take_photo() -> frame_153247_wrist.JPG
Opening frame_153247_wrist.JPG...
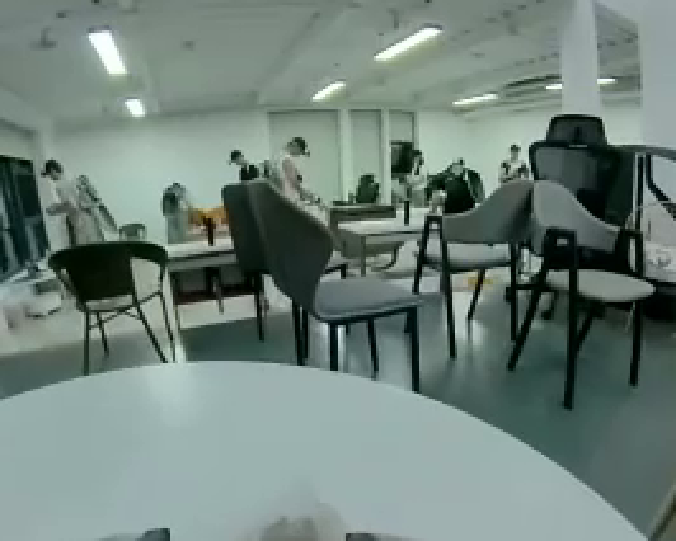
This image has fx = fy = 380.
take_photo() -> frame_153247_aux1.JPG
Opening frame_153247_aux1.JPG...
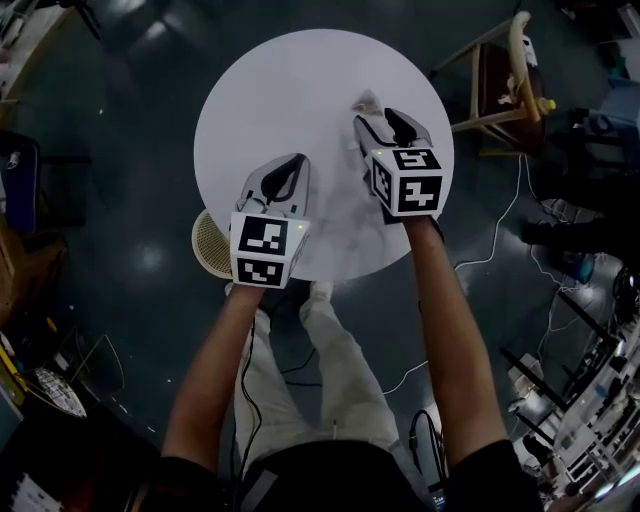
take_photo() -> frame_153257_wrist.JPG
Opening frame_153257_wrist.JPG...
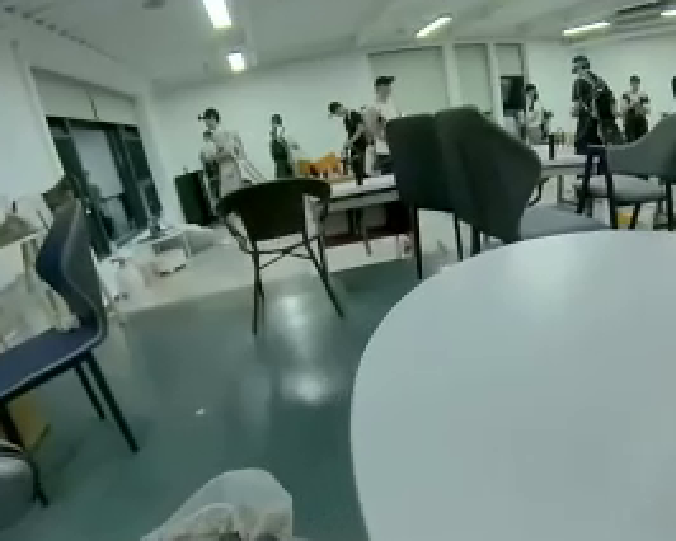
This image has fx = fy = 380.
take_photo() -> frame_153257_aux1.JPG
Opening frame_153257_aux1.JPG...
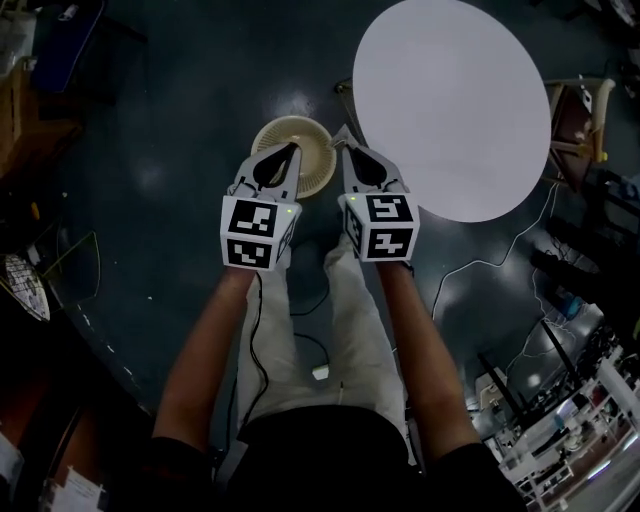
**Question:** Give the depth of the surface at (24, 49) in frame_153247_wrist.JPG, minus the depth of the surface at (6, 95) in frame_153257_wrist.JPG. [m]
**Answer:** 0.64 m

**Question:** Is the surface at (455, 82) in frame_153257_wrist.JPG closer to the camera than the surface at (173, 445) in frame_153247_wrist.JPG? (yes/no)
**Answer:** no

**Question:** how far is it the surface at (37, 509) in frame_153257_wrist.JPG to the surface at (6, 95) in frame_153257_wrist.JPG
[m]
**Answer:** 3.29 m

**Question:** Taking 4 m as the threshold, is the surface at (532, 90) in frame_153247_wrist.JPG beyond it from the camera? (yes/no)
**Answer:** yes

